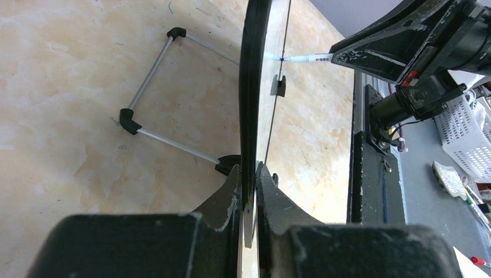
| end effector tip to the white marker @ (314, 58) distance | 8.1 in |
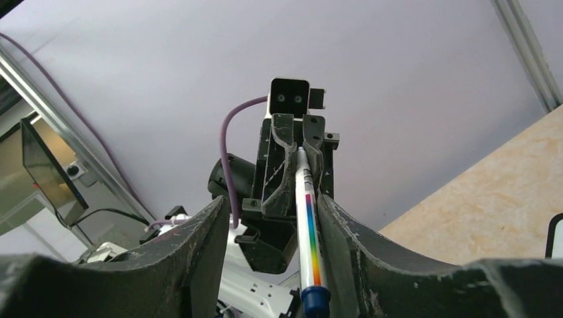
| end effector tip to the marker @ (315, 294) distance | 2.4 in |
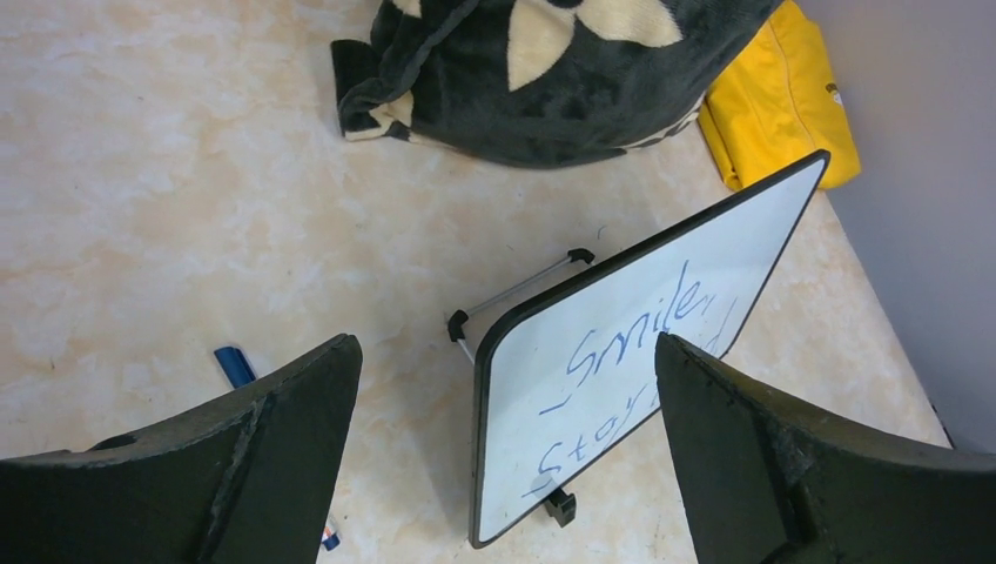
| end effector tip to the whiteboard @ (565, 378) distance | 4.7 in |
